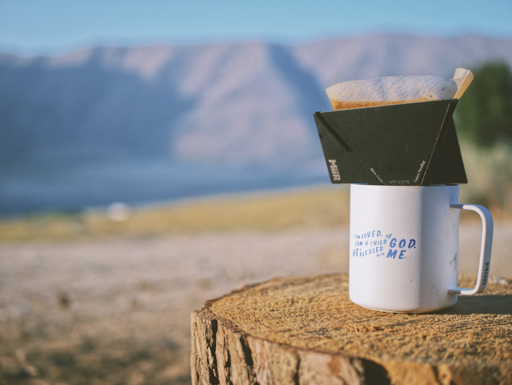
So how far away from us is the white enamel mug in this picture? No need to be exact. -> Roughly 59 cm
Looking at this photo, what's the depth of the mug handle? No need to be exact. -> Roughly 59 cm
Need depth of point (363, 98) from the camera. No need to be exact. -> Roughly 60 cm
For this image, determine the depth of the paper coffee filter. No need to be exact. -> Roughly 59 cm
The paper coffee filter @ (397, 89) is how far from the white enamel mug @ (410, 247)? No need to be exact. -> Roughly 12 cm
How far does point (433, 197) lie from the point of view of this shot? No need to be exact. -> Roughly 59 cm
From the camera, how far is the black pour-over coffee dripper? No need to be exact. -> Roughly 59 cm
